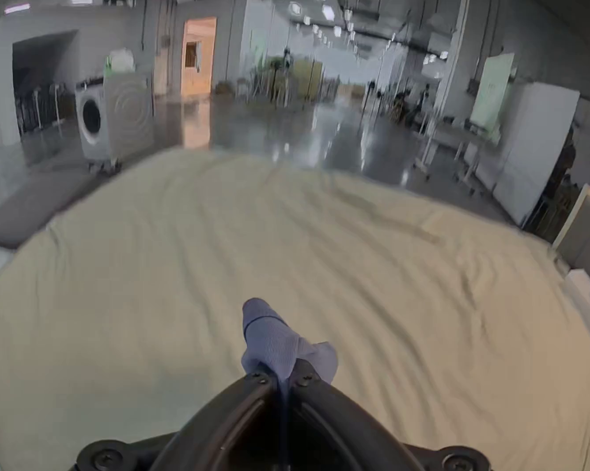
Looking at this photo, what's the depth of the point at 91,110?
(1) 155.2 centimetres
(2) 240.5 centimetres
(1)
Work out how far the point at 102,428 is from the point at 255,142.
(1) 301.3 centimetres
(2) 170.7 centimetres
(1)
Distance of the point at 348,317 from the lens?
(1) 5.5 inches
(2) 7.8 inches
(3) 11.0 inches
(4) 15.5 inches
(4)
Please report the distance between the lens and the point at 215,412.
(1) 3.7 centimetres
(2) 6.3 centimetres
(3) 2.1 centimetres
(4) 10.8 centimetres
(2)
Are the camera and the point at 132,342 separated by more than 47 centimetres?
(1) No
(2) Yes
(1)
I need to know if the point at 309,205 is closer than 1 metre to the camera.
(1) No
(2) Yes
(2)
